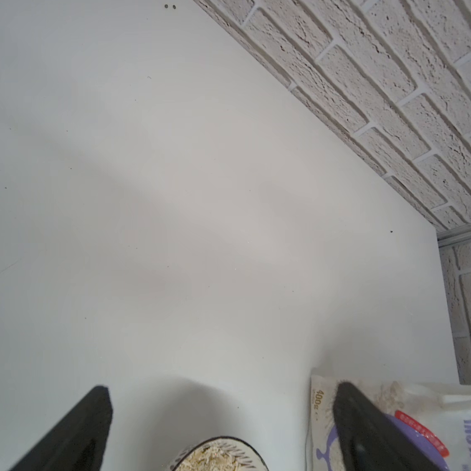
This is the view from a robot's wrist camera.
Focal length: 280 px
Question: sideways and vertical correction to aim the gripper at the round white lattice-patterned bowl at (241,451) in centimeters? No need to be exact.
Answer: Translate 1 centimeter right and 16 centimeters down.

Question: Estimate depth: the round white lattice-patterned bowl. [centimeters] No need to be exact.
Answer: Somewhere near 23 centimeters.

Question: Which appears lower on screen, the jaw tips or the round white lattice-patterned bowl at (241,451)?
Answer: In the picture, the round white lattice-patterned bowl at (241,451) appears lower than the jaw tips.

